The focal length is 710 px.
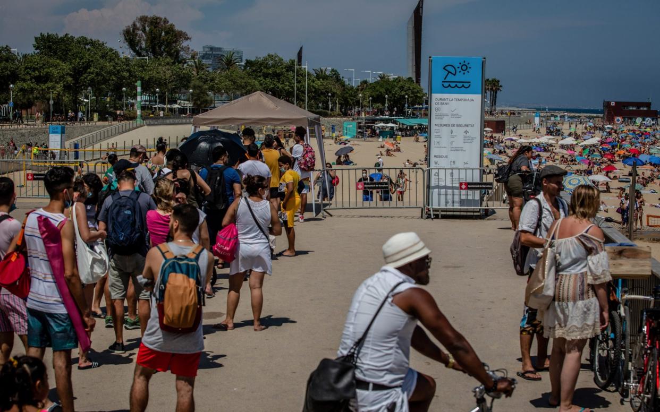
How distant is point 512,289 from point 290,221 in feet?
12.1

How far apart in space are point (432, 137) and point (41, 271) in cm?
1158

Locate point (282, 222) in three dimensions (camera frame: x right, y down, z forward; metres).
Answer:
(-0.81, 0.27, 12.06)

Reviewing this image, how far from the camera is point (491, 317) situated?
26.6 ft

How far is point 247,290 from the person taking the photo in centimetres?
950

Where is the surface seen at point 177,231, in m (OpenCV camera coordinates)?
(-1.01, 0.17, 4.72)

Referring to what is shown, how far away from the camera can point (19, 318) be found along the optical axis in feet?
17.0

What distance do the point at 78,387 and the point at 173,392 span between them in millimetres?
801

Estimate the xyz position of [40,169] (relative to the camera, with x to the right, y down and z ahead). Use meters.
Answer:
(-11.92, -1.50, 29.28)

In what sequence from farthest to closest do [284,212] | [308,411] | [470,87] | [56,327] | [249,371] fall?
[470,87]
[284,212]
[249,371]
[56,327]
[308,411]

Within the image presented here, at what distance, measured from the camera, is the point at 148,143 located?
201 ft

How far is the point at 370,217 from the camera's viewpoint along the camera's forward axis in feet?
52.7

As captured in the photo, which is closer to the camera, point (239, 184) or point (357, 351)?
point (357, 351)

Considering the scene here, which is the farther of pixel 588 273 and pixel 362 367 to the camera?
pixel 588 273

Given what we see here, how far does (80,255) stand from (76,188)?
0.89 meters

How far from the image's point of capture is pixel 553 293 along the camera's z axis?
518cm

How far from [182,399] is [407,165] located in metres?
40.8

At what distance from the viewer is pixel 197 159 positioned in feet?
40.9

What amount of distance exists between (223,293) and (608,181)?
108 feet

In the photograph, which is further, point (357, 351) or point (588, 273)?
point (588, 273)

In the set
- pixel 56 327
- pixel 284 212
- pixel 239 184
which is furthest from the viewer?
pixel 284 212

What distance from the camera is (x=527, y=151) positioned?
42.7 feet

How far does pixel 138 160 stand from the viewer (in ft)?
30.8
